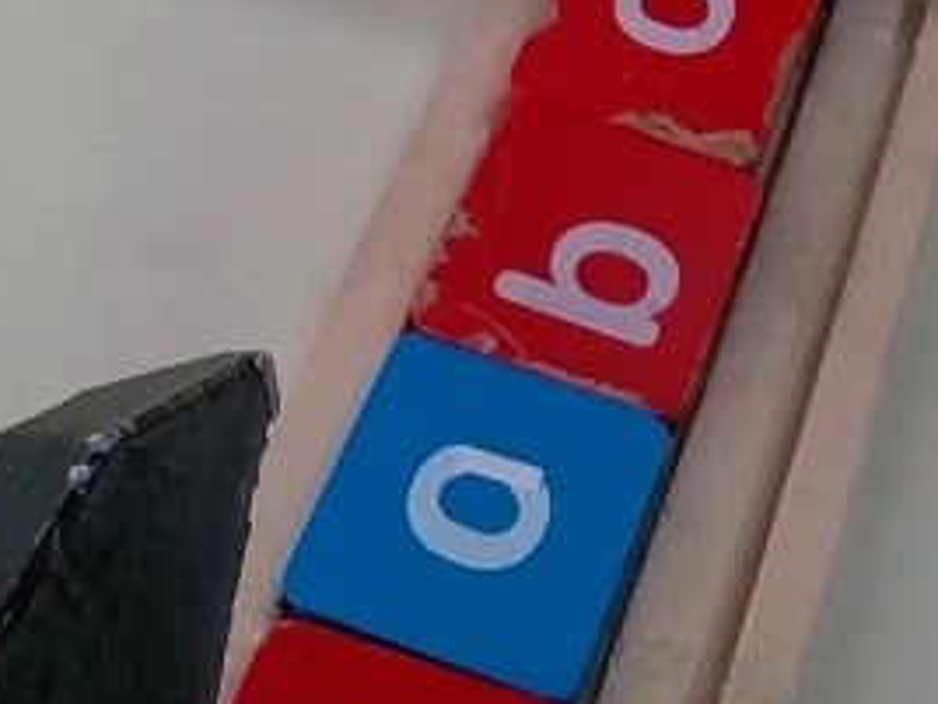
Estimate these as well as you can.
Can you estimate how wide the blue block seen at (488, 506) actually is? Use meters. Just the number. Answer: 0.031
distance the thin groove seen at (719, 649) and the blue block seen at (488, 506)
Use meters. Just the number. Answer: 0.027
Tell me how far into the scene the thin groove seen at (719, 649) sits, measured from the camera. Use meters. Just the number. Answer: 0.136
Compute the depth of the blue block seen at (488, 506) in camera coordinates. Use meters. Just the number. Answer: 0.134
